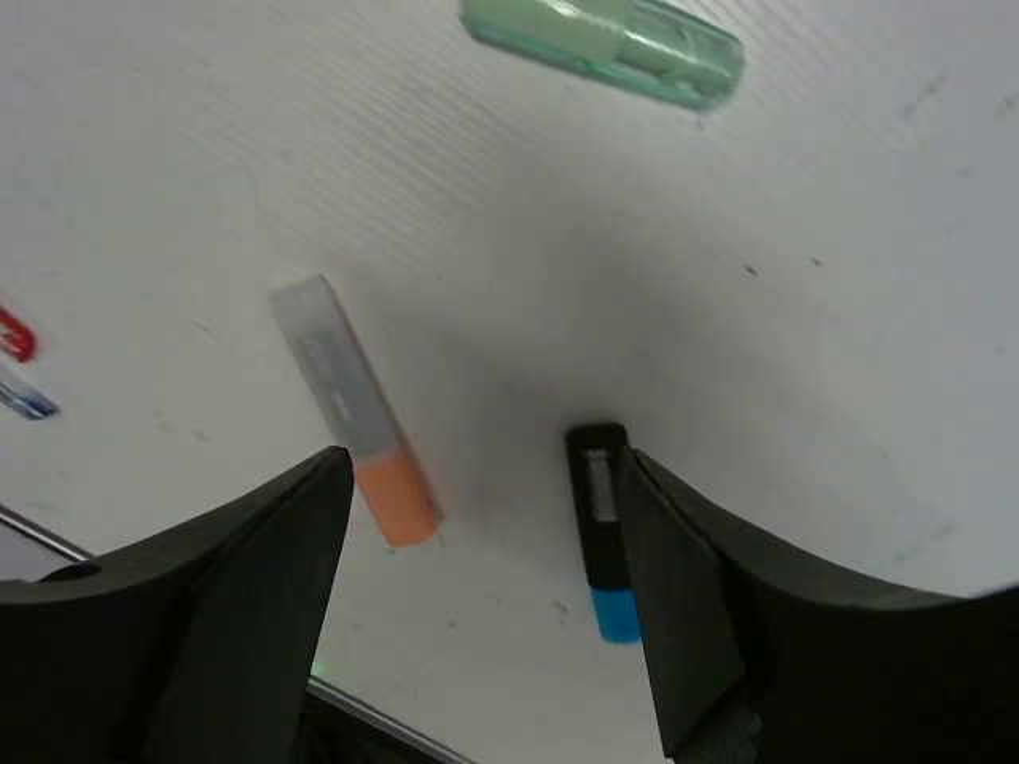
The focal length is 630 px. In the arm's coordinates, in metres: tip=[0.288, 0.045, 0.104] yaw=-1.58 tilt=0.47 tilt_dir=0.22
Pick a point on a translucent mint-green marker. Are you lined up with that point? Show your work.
Translucent mint-green marker: at (642, 46)
Going straight down, the gripper lands at: (522, 331)
Gap right in the picture ~ 0.035 m
Gap up in the picture ~ 0.094 m
Picture right, in the arm's axes = (cos(yaw), sin(yaw)) = (cos(-1.58), sin(-1.58)) = (-0.009, -1.000)
Picture up, in the arm's axes = (-sin(yaw), cos(yaw)) = (1.000, -0.009)
Move = gap right * picture right + gap up * picture up = 0.035 * (-0.009, -1.000) + 0.094 * (1.000, -0.009) = (0.094, -0.036) m
New position = tip + move = (0.288, 0.045) + (0.094, -0.036) = (0.382, 0.009) m
Length of the move = sqrt(0.094**2 + (-0.036)**2) = 0.101 m
Lined up (within 0.02 m)? 0.101 >= 0.02, so no
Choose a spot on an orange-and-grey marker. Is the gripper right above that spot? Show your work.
Orange-and-grey marker: at (316, 330)
Going straight down, the gripper lands at: (522, 331)
Gap right in the picture ~ -0.078 m
Gap up in the picture ~ -0.001 m
Picture right, in the arm's axes = (cos(yaw), sin(yaw)) = (cos(-1.58), sin(-1.58)) = (-0.009, -1.000)
Picture up, in the arm's axes = (-sin(yaw), cos(yaw)) = (1.000, -0.009)
Move = gap right * picture right + gap up * picture up = -0.078 * (-0.009, -1.000) + (-0.001) * (1.000, -0.009) = (0.000, 0.078) m
New position = tip + move = (0.288, 0.045) + (0.000, 0.078) = (0.288, 0.123) m
Length of the move = sqrt(0.000**2 + 0.078**2) = 0.078 m
Lined up (within 0.02 m)? 0.078 >= 0.02, so no
